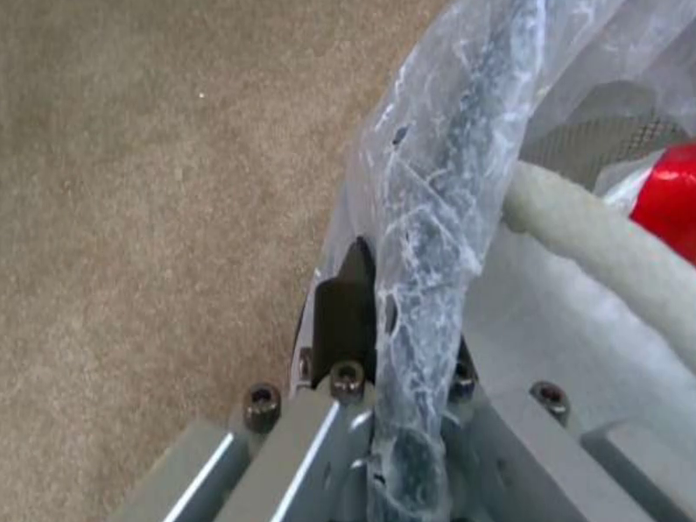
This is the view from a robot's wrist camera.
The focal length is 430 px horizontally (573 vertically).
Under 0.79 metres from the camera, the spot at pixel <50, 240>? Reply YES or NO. YES
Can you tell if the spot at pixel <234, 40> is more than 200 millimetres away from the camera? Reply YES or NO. YES
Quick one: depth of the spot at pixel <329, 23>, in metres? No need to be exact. Around 0.48 metres.
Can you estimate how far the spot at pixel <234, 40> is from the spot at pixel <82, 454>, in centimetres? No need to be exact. My estimate is 34 centimetres.
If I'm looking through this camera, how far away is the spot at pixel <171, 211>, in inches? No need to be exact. Roughly 16 inches.
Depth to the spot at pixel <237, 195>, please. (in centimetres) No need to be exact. It's 41 centimetres away.
